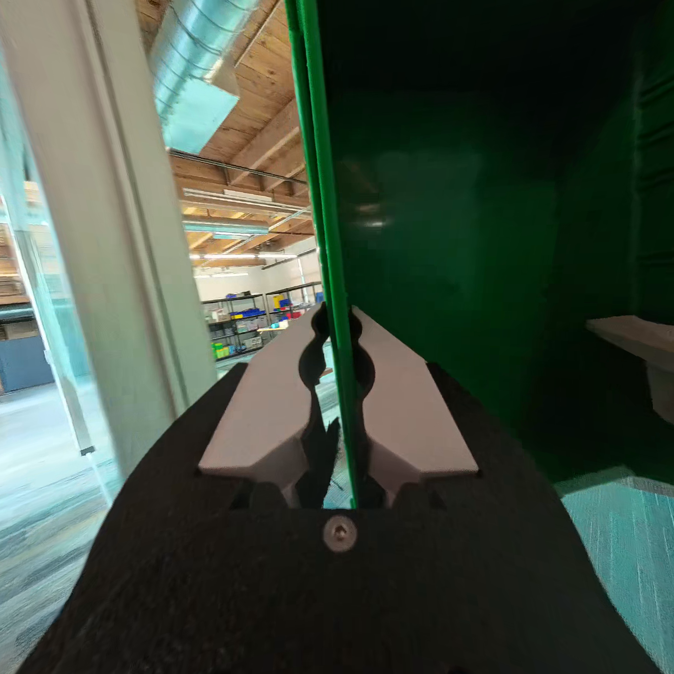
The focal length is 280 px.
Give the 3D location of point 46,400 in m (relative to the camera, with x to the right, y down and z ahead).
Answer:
(-5.062, 1.103, 4.922)

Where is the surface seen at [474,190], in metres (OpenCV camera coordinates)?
(0.096, -0.103, 0.198)

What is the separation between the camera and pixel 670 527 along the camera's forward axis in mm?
1263

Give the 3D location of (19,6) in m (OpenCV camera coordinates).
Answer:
(-0.335, -0.348, 0.298)

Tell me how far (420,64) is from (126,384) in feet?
1.406

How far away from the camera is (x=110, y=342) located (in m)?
0.348

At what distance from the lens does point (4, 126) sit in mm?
1520

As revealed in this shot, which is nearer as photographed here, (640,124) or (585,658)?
(585,658)

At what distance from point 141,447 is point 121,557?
15.32 inches

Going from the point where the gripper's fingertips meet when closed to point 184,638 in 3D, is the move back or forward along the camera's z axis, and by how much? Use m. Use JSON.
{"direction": "back", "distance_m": 0.113}

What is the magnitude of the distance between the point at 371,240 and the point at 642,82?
0.172m

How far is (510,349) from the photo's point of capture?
21.7 centimetres

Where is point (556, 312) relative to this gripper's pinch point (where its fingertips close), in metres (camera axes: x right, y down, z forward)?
(0.171, -0.004, 0.069)

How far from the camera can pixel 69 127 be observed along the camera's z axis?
1.071 feet

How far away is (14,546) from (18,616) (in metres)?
0.755

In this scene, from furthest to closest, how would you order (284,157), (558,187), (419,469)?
(284,157)
(558,187)
(419,469)

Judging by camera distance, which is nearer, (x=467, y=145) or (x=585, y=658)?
(x=585, y=658)

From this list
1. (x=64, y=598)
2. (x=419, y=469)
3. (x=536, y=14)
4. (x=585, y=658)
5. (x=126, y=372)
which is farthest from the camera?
(x=64, y=598)

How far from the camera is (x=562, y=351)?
0.729ft

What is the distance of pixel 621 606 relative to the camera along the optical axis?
1009 mm

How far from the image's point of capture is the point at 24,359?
180.02 inches

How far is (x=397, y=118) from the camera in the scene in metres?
0.181

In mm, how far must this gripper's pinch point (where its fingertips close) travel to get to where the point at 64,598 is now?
2262

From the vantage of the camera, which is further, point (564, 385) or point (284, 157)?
point (284, 157)

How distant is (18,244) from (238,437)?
417.7cm

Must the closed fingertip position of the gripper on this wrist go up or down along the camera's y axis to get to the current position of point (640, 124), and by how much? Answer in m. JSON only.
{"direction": "up", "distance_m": 0.109}

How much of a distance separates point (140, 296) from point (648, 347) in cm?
49.3
